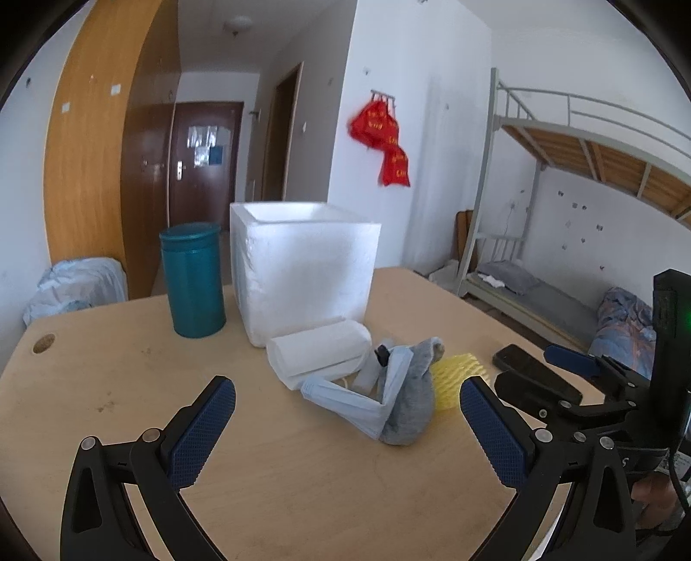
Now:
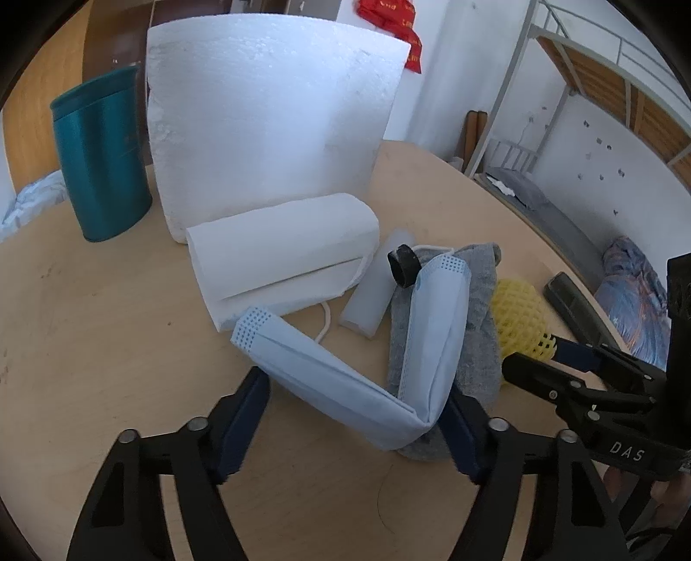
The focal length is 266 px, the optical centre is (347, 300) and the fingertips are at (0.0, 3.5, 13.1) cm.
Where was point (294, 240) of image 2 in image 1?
[327, 347]
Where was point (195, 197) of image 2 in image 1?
[270, 322]
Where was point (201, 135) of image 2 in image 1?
[274, 289]
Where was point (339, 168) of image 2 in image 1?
[346, 304]
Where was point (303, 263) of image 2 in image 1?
[332, 358]
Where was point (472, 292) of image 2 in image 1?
[416, 362]
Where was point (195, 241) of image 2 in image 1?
[279, 346]
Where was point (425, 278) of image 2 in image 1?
[388, 360]
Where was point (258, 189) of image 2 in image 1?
[303, 318]
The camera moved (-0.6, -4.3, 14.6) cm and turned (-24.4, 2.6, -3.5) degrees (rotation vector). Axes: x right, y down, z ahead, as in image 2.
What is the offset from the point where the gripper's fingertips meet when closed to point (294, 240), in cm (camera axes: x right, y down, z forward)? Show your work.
Match in image 1: (327, 347)
Lens distortion: small
Without the rotation = (327, 347) rotated by (24.4, -2.6, 3.5) degrees = (315, 230)
Disparity in x = 315 - 294 = 21 px
Pixels from centre = 315 - 347 = -32 px
Depth = (focal length * move right - pixels from centre * move ahead) / disparity = (266 * (-0.6) - (-32) * 14.6) / 21 = (-159.6 - (-467.2)) / 21 = 307.6 / 21 = 14.6 cm
Right of the camera = (x - centre x) * depth / focal length = (294 - 347) * 14.6 / 266 = -2.9 cm
Down from the camera = (y - centre y) * depth / focal length = (240 - 300) * 14.6 / 266 = -3.3 cm
Offset = (right, down, depth) - fingertips = (-2.9, -3.3, 14.6) - (0.0, 3.5, 13.1) = (-2.9, -6.8, 1.5) cm
Between the fingers? no
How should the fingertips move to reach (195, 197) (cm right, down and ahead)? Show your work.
Match in image 1: (270, 322)
Lens distortion: too large to triangulate
Depth ~ 14.4 cm
Right of the camera ~ -9.9 cm
Down from the camera ~ -6.7 cm
Offset = (right, down, depth) - fingertips = (-9.9, -6.7, 14.4) - (0.0, 3.5, 13.1) = (-9.9, -10.2, 1.3) cm
Between the fingers? no
